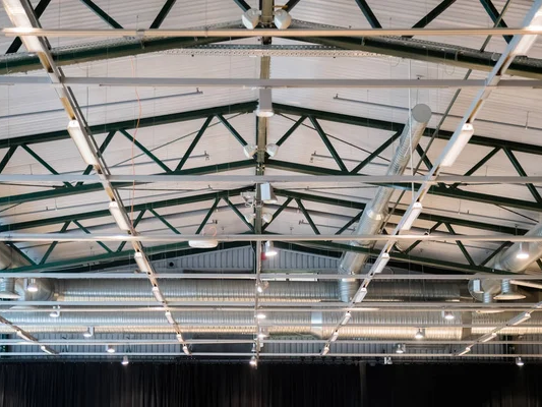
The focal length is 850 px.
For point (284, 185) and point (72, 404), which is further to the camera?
point (72, 404)

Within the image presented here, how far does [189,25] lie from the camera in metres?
14.7

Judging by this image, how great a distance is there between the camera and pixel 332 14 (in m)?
14.4

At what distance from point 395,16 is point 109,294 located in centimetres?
1586

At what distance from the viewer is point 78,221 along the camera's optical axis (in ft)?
80.7

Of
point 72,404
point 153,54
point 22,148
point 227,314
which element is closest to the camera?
point 153,54

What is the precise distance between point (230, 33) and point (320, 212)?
50.3 feet

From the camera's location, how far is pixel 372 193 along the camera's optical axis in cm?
2341

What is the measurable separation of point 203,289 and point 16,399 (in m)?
12.6

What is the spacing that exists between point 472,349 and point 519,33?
84.8ft

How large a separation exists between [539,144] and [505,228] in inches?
246

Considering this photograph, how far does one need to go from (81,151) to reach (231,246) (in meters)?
18.7

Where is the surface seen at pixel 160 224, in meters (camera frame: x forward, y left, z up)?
(26.92, 3.52, -0.66)

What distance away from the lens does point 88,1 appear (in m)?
12.8

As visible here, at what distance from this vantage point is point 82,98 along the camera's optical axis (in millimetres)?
16572

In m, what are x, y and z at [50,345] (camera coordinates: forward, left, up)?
(32.45, 8.44, -5.43)

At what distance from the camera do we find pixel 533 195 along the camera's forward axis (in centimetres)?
1896

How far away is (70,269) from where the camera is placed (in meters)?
31.3

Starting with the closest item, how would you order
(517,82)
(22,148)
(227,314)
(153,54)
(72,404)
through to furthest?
(517,82) < (153,54) < (22,148) < (227,314) < (72,404)

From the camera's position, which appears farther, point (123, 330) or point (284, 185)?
point (123, 330)

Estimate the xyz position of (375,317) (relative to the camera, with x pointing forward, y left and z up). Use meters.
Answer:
(27.87, -3.44, -3.75)

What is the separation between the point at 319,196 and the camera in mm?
24143
